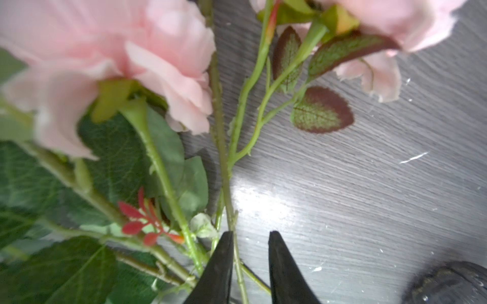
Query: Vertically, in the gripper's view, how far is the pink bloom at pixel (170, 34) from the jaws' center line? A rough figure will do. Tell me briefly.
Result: Around 9 centimetres up, I think.
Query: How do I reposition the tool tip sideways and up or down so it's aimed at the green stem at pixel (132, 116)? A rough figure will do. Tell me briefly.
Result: I'd say 5 centimetres to the left and 7 centimetres up.
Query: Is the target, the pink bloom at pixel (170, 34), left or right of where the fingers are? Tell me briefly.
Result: Easy: left.
